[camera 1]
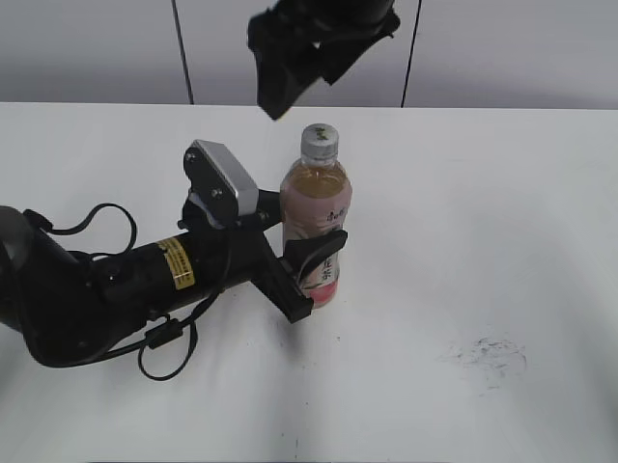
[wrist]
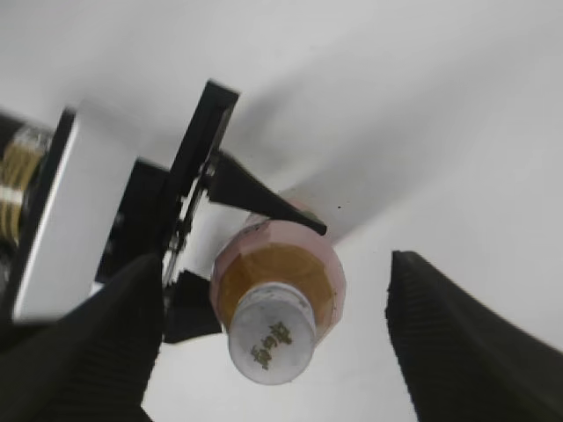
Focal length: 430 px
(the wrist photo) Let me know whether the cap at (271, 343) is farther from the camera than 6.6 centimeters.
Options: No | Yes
Yes
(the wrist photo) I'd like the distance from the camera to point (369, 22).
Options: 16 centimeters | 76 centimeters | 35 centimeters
35 centimeters
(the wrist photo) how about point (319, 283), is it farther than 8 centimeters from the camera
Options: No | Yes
Yes
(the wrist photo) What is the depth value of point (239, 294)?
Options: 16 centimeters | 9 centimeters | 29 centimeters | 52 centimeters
16 centimeters
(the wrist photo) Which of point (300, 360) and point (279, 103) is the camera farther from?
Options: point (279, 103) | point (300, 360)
point (279, 103)
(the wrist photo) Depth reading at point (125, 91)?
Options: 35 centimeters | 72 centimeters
35 centimeters
